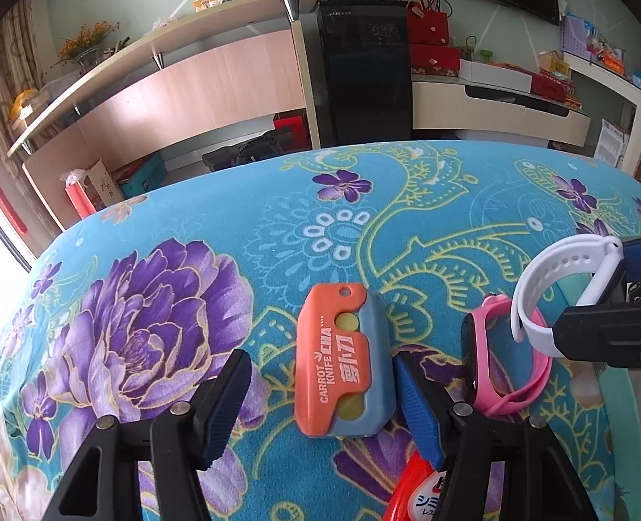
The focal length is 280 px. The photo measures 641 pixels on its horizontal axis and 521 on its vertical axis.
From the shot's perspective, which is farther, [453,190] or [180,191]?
[180,191]

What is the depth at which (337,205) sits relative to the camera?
0.634 ft

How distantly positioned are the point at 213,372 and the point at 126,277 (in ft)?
0.416

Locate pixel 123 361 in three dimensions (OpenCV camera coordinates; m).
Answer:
(-0.124, 0.061, 0.131)

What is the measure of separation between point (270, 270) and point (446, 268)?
0.344ft

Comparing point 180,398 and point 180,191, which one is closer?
point 180,398

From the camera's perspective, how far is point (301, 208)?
19.7 centimetres

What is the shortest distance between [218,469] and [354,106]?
114.1cm

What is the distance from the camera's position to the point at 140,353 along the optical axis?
135 mm

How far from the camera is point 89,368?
5.00 inches

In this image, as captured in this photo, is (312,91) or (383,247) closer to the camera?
(383,247)

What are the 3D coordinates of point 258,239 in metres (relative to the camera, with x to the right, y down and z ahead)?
(-0.042, -0.014, 0.182)

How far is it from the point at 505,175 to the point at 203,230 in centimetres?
26.7

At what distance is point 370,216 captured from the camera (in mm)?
181

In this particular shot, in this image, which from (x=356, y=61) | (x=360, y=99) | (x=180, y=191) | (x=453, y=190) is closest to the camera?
(x=453, y=190)

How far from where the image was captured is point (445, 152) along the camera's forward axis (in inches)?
9.17

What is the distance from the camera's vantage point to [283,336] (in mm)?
133

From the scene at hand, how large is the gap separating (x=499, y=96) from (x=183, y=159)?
5.585 feet

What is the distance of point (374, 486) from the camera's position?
3.21 inches

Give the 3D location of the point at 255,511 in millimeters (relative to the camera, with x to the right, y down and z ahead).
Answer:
(-27, 102, 75)

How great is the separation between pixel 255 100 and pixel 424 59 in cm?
80.3

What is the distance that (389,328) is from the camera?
0.130m

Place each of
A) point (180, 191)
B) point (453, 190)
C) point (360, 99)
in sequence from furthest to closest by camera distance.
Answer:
point (360, 99)
point (180, 191)
point (453, 190)
